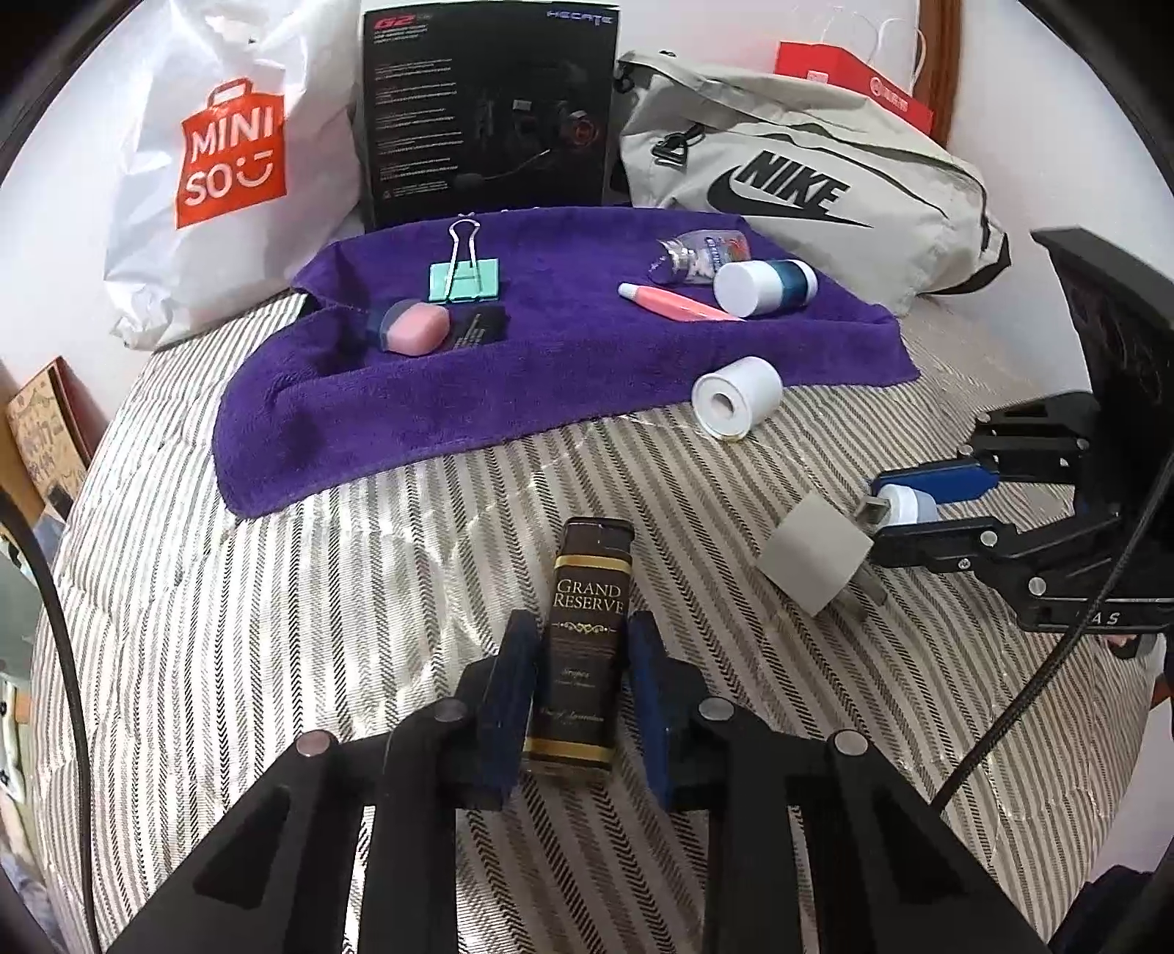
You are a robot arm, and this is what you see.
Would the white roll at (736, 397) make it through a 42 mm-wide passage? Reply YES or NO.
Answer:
YES.
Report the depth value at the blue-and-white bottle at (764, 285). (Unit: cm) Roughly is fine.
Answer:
Approx. 23 cm.
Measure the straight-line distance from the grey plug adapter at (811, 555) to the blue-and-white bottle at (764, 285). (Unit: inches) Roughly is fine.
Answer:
Approx. 7 in.
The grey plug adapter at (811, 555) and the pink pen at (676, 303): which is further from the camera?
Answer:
The pink pen.
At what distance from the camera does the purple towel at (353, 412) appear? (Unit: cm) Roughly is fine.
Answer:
Approx. 15 cm.
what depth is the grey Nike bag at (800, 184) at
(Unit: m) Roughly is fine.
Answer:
Approx. 0.27 m.
